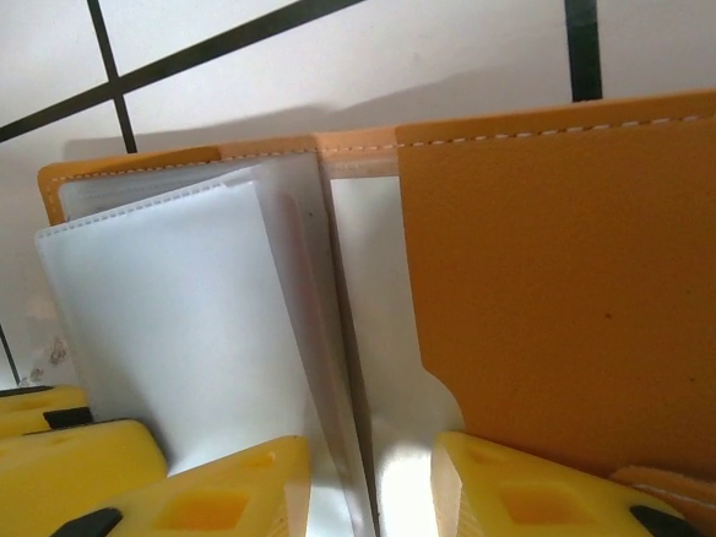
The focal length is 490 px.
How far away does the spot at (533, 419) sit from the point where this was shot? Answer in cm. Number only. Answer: 7.5
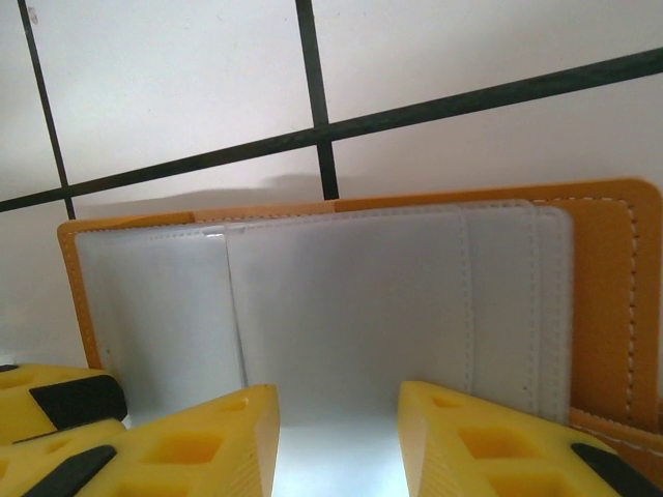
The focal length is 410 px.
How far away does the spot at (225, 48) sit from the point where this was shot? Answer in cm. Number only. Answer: 10.1
